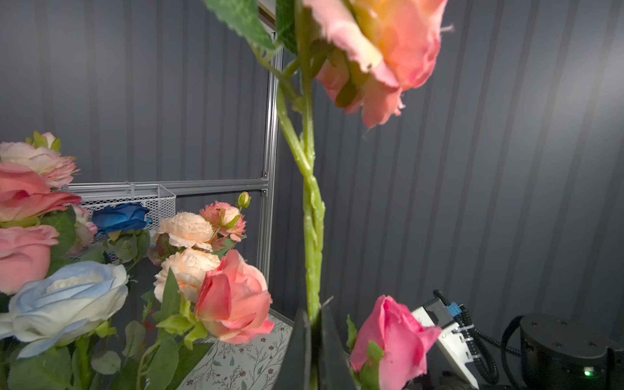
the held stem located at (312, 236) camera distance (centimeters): 8.7
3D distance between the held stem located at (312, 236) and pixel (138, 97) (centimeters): 58.1
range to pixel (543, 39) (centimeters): 43.8
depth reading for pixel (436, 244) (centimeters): 57.0
